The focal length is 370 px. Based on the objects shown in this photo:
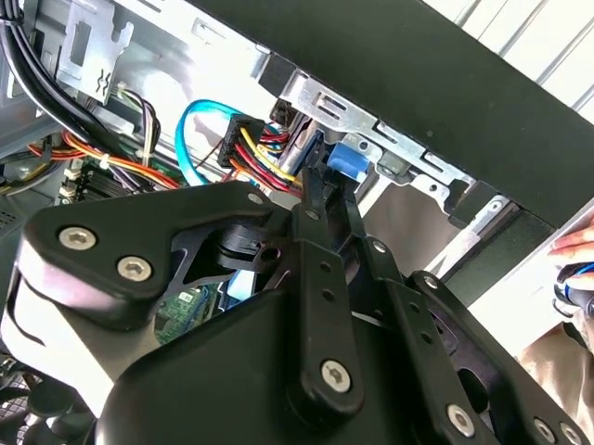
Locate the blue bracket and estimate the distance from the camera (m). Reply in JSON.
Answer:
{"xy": [347, 159], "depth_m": 0.150}

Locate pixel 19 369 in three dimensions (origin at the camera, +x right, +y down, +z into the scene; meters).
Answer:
(-0.262, 0.141, 0.344)

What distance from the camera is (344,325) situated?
7.8cm

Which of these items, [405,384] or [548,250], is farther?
[548,250]

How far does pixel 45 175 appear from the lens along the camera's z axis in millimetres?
318

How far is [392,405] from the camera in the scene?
7.3 cm

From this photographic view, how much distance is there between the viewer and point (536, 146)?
12.9 centimetres

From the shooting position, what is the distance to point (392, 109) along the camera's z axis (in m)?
0.125

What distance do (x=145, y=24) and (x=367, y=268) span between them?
10.42 inches

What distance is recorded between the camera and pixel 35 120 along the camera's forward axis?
0.243 m

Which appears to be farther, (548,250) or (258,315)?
(548,250)

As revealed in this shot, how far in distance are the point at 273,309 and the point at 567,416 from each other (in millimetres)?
73

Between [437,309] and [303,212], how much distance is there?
0.166ft

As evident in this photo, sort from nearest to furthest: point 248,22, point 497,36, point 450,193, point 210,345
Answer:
1. point 210,345
2. point 248,22
3. point 450,193
4. point 497,36

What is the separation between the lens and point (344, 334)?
2.97 inches

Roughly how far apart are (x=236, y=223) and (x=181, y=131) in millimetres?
79

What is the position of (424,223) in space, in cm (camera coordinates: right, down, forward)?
(7.7, 0.2, 21.9)

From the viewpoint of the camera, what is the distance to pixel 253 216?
0.110 m
